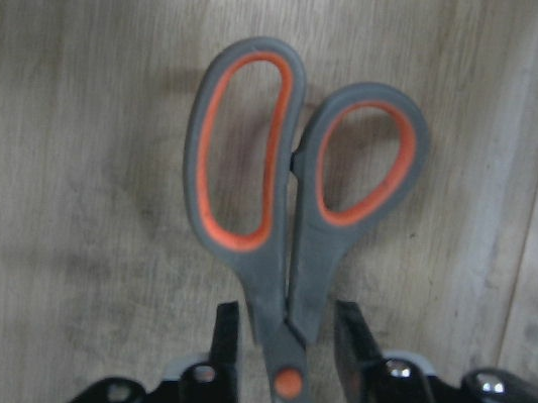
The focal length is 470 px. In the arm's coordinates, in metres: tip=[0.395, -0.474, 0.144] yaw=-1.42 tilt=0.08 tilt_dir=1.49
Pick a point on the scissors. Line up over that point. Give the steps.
Scissors: at (285, 320)
Spot straight below the gripper: (287, 327)
Error right in the image ≈ -0.001 m
Error up in the image ≈ 0.002 m
Image right, in the arm's axes = (cos(yaw), sin(yaw)) = (cos(-1.42), sin(-1.42)) = (0.150, -0.989)
Image up, in the arm's axes = (-sin(yaw), cos(yaw)) = (0.989, 0.150)
Move = error right · image right + error up · image up = -0.001 · (0.150, -0.989) + 0.002 · (0.989, 0.150) = (0.002, 0.001) m
Target = tip + move = (0.395, -0.474) + (0.002, 0.001) = (0.397, -0.473) m
Distance to move = √(0.002² + 0.001²) = 0.002 m
Lined up already (within 0.02 m)? 0.002 < 0.02, so yes
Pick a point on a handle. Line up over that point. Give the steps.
Handle: at (255, 253)
Spot straight below the gripper: (287, 327)
Error right in the image ≈ -0.010 m
Error up in the image ≈ 0.027 m
Image right, in the arm's axes = (cos(yaw), sin(yaw)) = (cos(-1.42), sin(-1.42)) = (0.150, -0.989)
Image up, in the arm's axes = (-sin(yaw), cos(yaw)) = (0.989, 0.150)
Move = error right · image right + error up · image up = -0.010 · (0.150, -0.989) + 0.027 · (0.989, 0.150) = (0.025, 0.014) m
Target = tip + move = (0.395, -0.474) + (0.025, 0.014) = (0.420, -0.460) m
Distance to move = √(0.025² + 0.014²) = 0.029 m
Lined up already (within 0.02 m)? 0.029 ≥ 0.02, so no
